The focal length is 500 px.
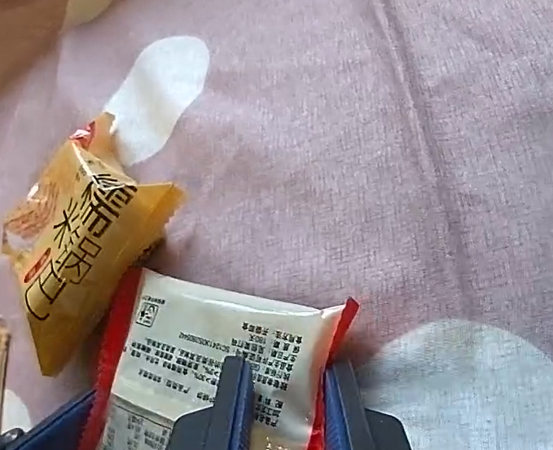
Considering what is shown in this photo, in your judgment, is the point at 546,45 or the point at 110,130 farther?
the point at 110,130

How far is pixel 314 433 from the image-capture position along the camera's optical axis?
0.114 meters

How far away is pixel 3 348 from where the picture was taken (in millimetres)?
216

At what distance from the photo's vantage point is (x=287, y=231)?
150 mm

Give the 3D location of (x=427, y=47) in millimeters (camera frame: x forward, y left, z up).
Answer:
(147, -47, 56)

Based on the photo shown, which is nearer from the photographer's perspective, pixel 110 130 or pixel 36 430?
pixel 36 430

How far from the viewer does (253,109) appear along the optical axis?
180 mm

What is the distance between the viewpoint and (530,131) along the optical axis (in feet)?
0.388

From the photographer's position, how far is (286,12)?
0.194m

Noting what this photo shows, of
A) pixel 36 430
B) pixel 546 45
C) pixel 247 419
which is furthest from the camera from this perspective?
pixel 36 430

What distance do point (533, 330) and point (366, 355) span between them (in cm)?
4.2

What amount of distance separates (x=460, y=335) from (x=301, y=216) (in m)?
0.060

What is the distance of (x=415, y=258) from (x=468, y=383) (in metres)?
0.034

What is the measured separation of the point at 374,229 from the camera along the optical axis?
0.440ft

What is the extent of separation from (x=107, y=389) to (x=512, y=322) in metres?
0.122

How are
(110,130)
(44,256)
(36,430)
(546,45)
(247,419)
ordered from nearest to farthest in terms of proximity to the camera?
1. (247,419)
2. (546,45)
3. (36,430)
4. (44,256)
5. (110,130)

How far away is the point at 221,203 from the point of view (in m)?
0.170

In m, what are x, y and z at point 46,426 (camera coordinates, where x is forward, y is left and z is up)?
(0.145, 0.077, -0.066)

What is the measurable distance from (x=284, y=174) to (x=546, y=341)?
9.3 centimetres

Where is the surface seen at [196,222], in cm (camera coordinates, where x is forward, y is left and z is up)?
(17.2, 2.8, 0.1)

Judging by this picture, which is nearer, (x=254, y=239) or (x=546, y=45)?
(x=546, y=45)

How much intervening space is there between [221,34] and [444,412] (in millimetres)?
180

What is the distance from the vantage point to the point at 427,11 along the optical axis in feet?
0.502
